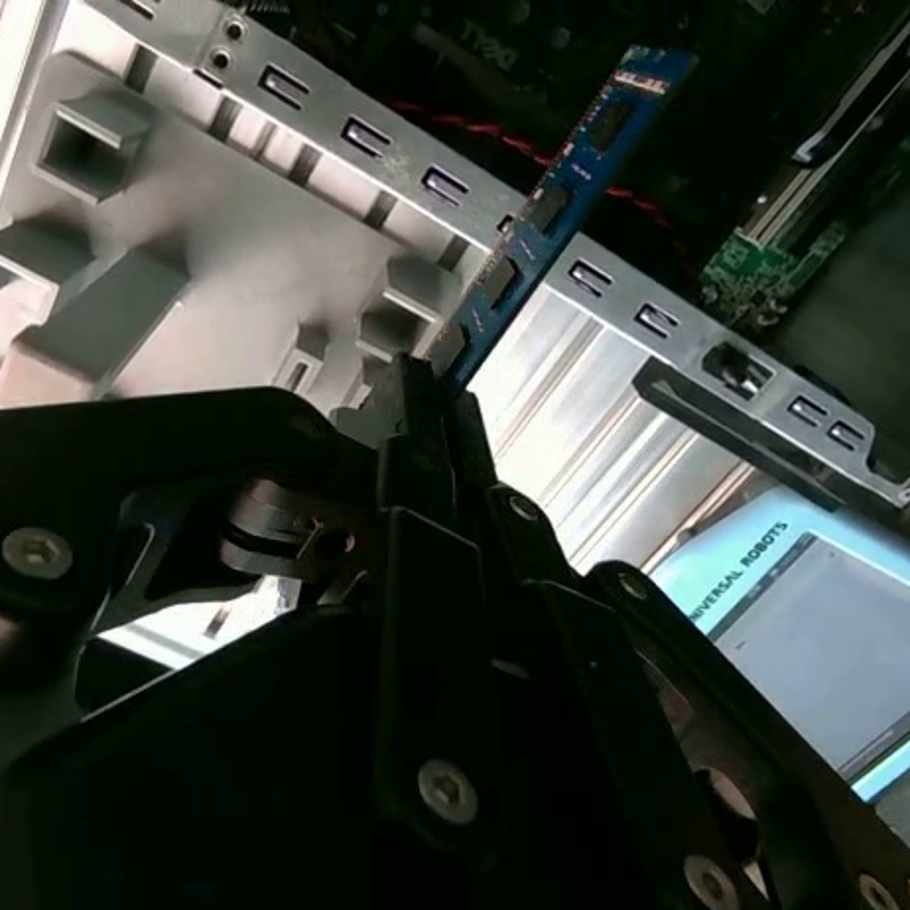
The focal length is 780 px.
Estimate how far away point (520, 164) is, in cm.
19.4
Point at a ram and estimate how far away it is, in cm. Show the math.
Pixel: (578, 188)
Endpoints: (441, 372), (665, 50)
Apparent size = √((665 - 441)² + (372 - 50)²) = 392 px
Real size ≈ 7.0 cm
Depth = focal length × real size / apparent size = 780 × 7.0 / 392 = 13.9 cm
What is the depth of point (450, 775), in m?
0.069
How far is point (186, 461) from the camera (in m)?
0.099
